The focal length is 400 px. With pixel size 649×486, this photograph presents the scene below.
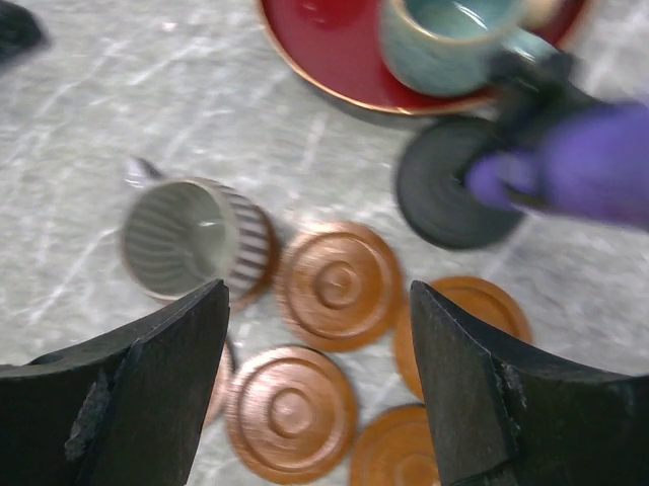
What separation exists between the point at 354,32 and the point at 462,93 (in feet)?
0.39

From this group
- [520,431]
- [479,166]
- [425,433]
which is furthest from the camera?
[425,433]

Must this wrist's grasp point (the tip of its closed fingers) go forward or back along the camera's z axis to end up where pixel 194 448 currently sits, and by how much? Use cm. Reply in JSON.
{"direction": "back", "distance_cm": 3.3}

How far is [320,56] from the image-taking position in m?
0.36

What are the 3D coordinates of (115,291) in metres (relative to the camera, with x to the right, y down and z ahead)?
(-0.199, 0.046, 0.364)

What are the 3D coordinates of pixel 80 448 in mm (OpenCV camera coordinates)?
(-42, 35, 66)

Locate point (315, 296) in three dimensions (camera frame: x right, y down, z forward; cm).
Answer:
(-1.4, 4.6, 33.6)

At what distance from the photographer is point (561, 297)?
1.053 feet

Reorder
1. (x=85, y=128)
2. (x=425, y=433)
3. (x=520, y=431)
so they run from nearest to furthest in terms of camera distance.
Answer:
1. (x=520, y=431)
2. (x=425, y=433)
3. (x=85, y=128)

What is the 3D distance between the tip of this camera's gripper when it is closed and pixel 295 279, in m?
0.19

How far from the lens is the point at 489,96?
0.32 m

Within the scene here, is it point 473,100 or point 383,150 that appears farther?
point 383,150

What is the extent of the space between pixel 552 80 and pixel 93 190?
0.39 meters

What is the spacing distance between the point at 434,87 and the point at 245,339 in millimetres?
260

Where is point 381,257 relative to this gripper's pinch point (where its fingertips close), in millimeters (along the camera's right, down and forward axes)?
(46, -5, 182)

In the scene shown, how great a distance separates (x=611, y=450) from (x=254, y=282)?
11.22 inches

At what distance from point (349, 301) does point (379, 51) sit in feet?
0.74

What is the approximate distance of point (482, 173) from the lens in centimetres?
23.1

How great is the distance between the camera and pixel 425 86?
0.31 meters

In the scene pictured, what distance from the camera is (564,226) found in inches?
12.89

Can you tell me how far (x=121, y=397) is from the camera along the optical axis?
76 mm

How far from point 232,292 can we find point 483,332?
0.732 feet

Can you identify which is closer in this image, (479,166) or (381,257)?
(479,166)

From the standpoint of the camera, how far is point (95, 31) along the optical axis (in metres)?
0.40

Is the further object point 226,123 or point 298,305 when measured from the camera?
point 226,123

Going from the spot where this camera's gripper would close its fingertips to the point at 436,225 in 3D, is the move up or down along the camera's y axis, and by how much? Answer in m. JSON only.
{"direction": "up", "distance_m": 0.031}

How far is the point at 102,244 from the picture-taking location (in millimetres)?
371
